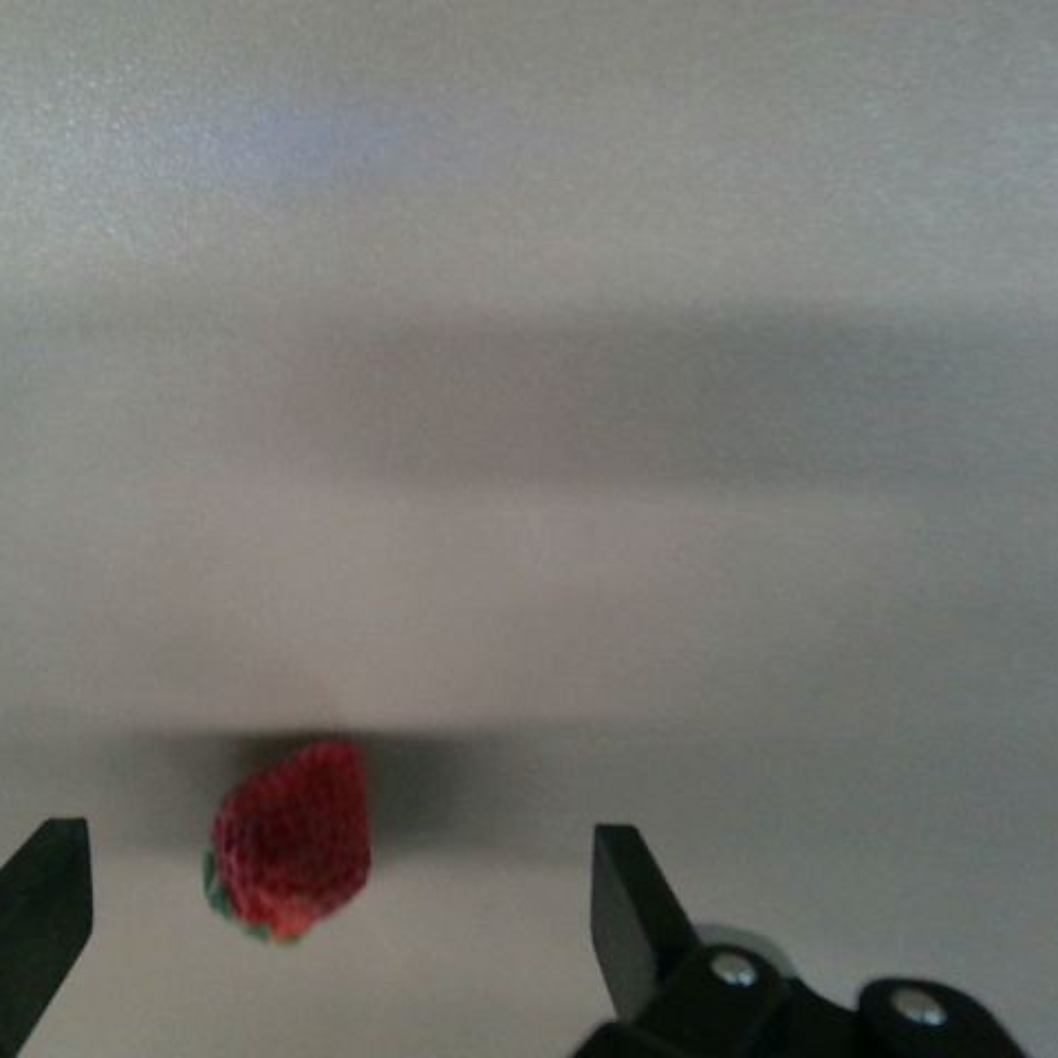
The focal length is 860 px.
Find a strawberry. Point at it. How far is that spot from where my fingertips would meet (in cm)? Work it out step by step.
Where the fingertips would meet: pixel (350, 843), depth ≈ 16.4 cm
Strawberry: pixel (292, 843), depth ≈ 15.7 cm
Forward = object depth - fingertip depth = 15.7 - 16.4 = -0.7 cm
Right of the fingertips ≈ -1.0 cm
Down from the fingertips ≈ -0.2 cm
Total distance = √(forward² + right² + down²) = √((-0.7)² + (-1.0)² + (-0.2)²) = 1.2 cm
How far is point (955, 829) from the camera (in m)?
0.18
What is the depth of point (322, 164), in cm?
14.3
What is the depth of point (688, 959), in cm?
10.8
